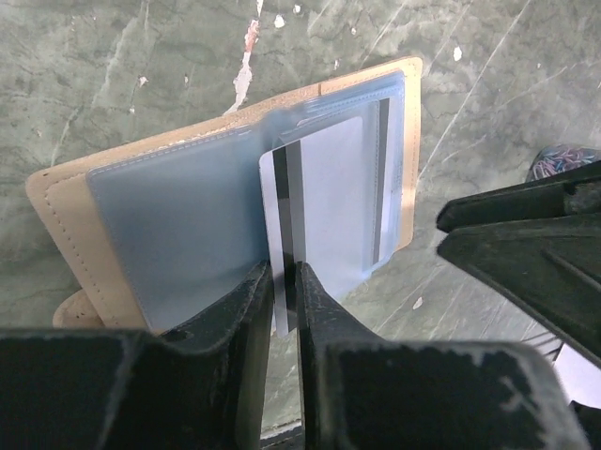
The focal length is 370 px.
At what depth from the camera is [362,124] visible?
6.09 inches

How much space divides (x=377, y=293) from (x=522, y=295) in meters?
0.09

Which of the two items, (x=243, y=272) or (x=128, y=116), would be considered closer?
(x=128, y=116)

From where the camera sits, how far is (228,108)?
0.420 ft

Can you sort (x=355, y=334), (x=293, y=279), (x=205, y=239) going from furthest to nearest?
(x=293, y=279) → (x=205, y=239) → (x=355, y=334)

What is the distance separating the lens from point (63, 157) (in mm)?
104

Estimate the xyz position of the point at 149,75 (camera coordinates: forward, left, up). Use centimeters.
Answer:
(11.0, 4.5, 4.6)

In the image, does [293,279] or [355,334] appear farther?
[293,279]

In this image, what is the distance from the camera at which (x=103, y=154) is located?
10.8 cm

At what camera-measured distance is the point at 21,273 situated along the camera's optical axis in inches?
4.24

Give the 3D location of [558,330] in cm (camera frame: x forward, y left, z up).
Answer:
(13.9, -9.9, -4.0)

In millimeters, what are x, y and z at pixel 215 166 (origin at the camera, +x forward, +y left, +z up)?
(123, 28, 20)

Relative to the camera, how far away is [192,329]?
3.19 inches

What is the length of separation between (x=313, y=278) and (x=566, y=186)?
109 millimetres

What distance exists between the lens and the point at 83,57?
0.324ft

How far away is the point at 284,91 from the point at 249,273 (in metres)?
0.07

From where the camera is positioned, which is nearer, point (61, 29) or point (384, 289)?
point (61, 29)

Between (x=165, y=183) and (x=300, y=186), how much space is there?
4.8cm

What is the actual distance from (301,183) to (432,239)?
136mm

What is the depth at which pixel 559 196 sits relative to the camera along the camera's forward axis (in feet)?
0.48

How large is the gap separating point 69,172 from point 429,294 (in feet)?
0.77

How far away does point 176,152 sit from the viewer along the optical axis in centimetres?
11.6

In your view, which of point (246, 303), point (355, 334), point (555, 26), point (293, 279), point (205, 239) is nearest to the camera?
point (355, 334)
